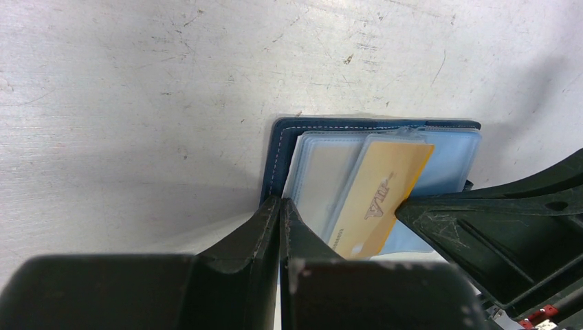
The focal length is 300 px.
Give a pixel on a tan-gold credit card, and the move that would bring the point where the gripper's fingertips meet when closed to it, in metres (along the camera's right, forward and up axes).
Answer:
[381, 185], offset (0.059, 0.025, 0.007)

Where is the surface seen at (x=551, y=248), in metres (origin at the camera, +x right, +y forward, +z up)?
(0.146, 0.164, -0.044)

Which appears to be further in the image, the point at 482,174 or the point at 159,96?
the point at 482,174

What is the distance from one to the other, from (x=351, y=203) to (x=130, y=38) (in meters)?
0.131

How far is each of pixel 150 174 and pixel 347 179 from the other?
0.097 metres

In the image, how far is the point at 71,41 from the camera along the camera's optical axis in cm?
8.7

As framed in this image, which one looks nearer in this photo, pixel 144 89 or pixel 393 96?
pixel 144 89

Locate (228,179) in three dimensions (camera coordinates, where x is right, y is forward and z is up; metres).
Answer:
(-0.028, 0.135, -0.005)

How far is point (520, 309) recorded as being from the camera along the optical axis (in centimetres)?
16.6

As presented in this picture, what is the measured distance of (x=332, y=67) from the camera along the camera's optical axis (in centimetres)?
13.3

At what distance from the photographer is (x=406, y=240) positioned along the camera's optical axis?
215 mm

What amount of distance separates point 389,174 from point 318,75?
76 millimetres

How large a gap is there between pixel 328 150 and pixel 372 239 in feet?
0.271

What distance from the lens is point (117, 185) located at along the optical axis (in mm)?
113

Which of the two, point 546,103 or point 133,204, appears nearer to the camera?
point 133,204

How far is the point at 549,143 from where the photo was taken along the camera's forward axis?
0.940ft

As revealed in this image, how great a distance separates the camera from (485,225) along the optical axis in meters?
0.174

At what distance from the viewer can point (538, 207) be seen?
0.159m
